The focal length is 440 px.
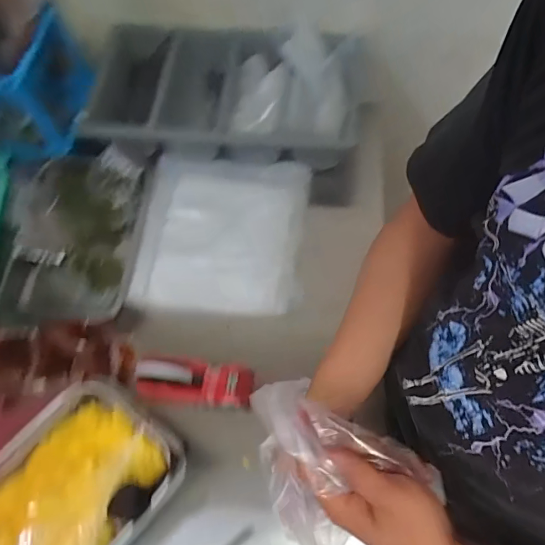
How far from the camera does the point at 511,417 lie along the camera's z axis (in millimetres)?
266

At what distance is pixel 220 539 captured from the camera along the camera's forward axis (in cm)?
71.4

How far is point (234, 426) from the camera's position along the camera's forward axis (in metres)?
0.765

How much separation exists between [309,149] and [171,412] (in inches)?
20.23

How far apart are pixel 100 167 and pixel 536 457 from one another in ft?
2.750

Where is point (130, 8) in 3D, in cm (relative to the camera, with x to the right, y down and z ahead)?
(-31.3, -59.9, 114.8)

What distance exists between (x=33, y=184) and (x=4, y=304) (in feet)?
0.688

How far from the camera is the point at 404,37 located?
87.6 centimetres

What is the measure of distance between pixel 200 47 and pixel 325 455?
0.805 m

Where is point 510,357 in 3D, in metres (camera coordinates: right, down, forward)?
(0.161, 0.057, 0.269)

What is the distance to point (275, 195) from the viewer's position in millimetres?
843

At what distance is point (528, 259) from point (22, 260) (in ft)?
2.695

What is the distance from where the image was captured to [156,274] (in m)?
0.804

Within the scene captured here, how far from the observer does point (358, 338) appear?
0.475 m

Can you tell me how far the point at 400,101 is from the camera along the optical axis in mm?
964

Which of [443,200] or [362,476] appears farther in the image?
[443,200]

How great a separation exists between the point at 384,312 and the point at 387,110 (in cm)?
65.6

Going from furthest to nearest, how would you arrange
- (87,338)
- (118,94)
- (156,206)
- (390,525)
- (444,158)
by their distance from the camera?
(118,94)
(156,206)
(87,338)
(444,158)
(390,525)

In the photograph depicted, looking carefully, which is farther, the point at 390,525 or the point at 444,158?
the point at 444,158

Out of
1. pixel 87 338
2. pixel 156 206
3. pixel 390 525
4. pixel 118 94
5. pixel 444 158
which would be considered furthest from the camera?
pixel 118 94

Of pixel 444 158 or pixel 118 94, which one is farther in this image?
pixel 118 94

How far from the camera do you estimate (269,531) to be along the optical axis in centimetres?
70.5

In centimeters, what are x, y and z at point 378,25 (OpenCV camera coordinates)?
(21.2, -47.4, 88.2)
